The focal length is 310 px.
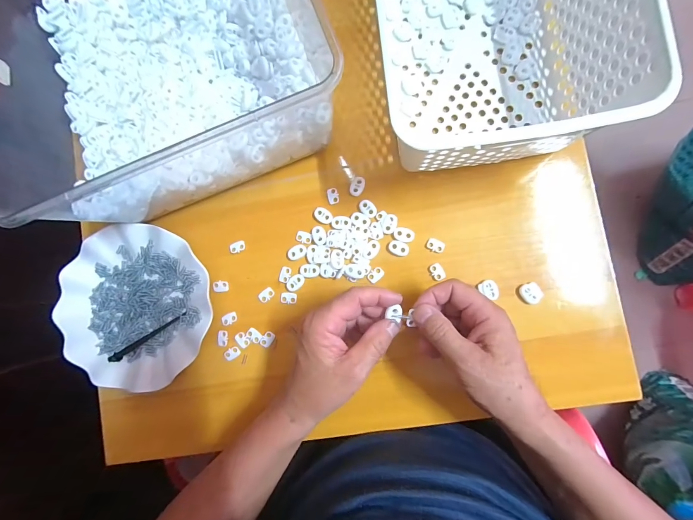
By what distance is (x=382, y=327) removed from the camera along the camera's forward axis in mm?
276

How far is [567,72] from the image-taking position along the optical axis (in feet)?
1.043

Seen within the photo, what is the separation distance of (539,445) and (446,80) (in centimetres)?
36.7

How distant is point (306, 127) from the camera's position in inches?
11.81

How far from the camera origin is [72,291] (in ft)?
1.188

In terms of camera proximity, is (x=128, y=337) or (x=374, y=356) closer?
(x=374, y=356)

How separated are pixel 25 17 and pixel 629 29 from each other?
0.604 meters

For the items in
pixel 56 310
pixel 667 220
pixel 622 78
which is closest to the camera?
pixel 622 78

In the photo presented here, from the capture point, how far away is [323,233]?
354 mm

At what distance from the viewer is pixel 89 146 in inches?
13.19

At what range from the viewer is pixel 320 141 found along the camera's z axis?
0.331 meters

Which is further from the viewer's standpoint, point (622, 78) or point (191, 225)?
point (191, 225)

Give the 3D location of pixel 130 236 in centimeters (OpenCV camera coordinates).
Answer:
(-25.0, -2.7, 35.9)

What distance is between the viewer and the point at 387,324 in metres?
0.278

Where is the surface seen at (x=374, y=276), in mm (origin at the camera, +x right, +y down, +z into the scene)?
(31, 18, 349)

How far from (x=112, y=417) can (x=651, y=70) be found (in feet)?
2.045

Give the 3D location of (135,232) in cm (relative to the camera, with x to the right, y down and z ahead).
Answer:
(-24.3, -3.2, 35.7)

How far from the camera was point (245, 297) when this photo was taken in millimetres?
362

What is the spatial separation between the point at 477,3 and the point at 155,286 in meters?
0.490

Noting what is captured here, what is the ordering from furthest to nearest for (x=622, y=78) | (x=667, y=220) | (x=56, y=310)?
(x=667, y=220) > (x=56, y=310) > (x=622, y=78)

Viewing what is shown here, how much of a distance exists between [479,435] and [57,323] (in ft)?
1.603

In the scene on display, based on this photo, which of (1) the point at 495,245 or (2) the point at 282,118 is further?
(1) the point at 495,245

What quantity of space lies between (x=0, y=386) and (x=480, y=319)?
0.677m
